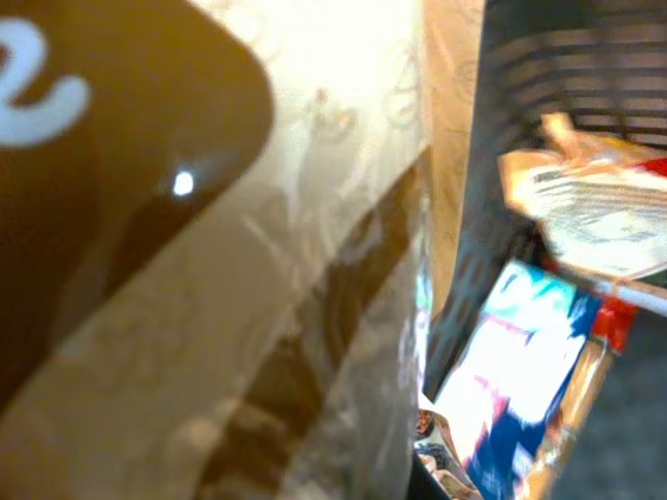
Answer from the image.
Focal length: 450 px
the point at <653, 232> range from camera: 304 millimeters.
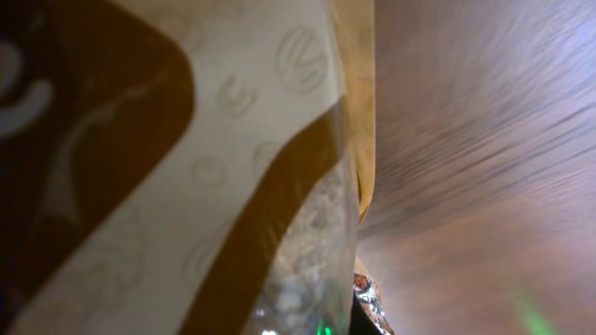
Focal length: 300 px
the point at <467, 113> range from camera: 96 millimeters.
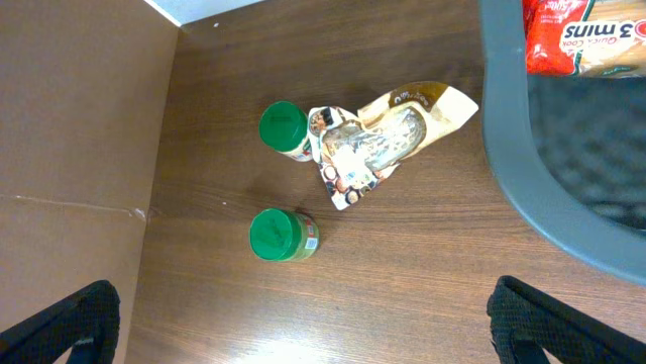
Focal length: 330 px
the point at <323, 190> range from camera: 492 millimeters.
